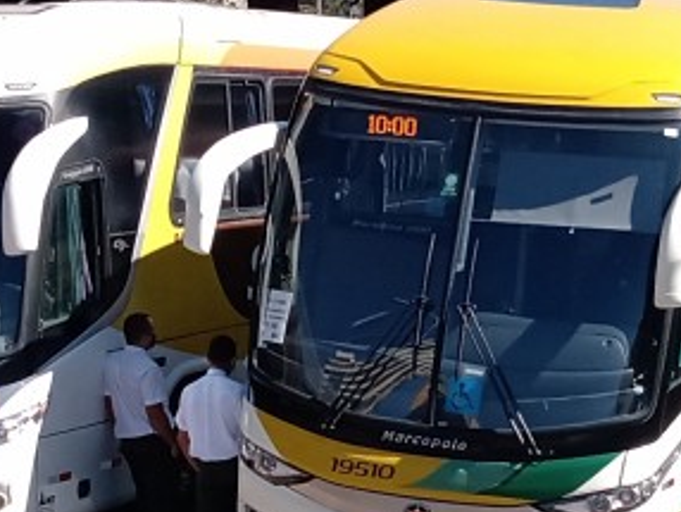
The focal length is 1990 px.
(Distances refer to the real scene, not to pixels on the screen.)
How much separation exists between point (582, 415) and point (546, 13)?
2.68 metres

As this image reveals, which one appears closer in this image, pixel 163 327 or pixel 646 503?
pixel 646 503

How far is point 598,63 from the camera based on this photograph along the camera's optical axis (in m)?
10.9

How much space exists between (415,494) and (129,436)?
2.40 metres

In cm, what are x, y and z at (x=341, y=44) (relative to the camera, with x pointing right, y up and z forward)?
(1, 124, 1166)

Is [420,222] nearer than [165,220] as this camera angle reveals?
Yes

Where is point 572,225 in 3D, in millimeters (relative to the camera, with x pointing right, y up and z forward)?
(1222, 163, 10497)

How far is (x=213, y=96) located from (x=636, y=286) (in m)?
4.72

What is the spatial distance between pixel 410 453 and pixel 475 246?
115 centimetres

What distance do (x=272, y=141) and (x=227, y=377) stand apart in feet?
4.68

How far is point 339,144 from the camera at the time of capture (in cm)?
1104

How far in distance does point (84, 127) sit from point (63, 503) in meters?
2.29

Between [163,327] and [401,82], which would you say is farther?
[163,327]

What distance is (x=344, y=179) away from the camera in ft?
36.0

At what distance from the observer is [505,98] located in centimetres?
1073

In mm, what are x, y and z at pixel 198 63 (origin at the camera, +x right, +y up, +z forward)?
(-1003, 1365, 14045)

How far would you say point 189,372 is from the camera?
13.7 meters

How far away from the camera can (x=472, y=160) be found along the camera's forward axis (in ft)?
35.0

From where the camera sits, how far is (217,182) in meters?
11.0

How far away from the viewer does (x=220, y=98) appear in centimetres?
1433

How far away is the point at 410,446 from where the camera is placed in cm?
1034
